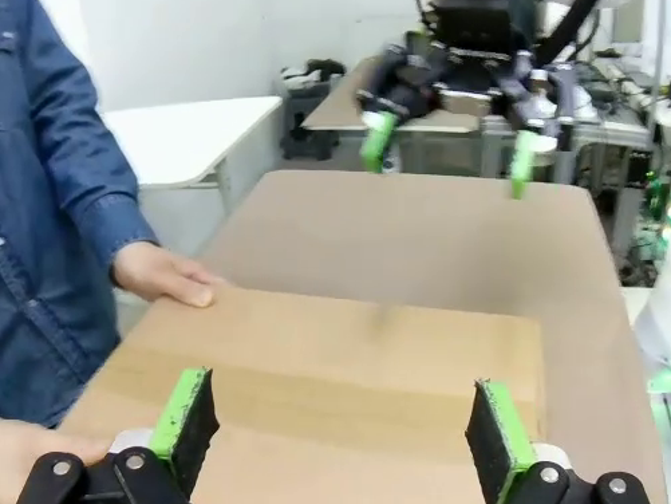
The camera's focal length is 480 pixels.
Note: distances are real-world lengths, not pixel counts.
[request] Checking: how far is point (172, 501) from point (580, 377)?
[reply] roughly 0.453 meters
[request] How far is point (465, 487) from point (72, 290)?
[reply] roughly 0.515 meters
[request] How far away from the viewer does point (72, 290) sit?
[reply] roughly 0.555 meters
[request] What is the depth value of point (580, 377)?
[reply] roughly 0.429 meters
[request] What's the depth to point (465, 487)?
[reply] roughly 0.272 meters
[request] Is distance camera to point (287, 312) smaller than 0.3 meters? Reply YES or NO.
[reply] NO
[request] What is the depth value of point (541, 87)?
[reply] roughly 0.285 meters
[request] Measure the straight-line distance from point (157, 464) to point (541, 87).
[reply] roughly 0.302 meters
